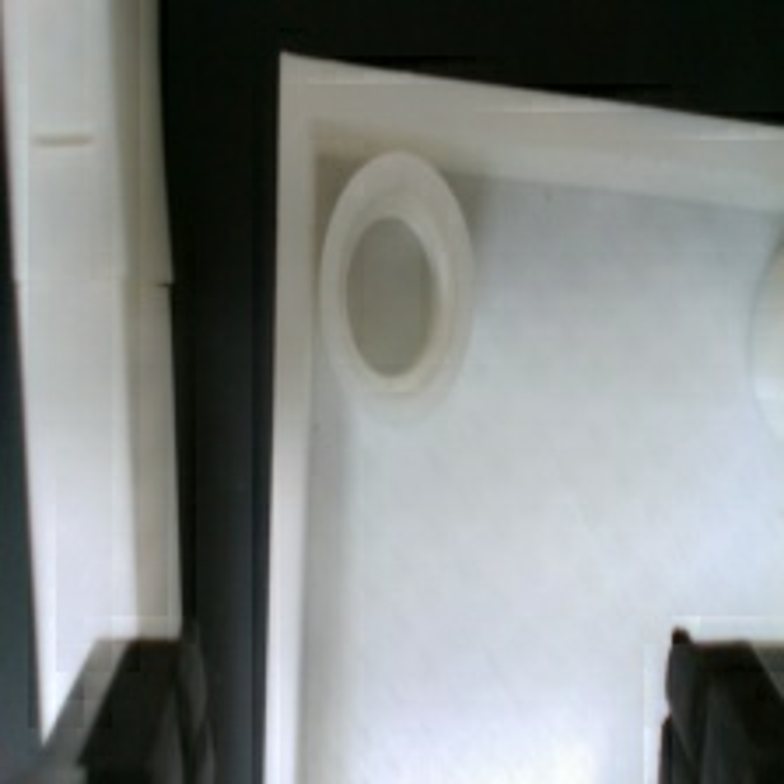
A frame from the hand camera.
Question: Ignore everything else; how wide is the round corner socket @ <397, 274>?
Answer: 3.6 cm

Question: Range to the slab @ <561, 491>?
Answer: 13.9 cm

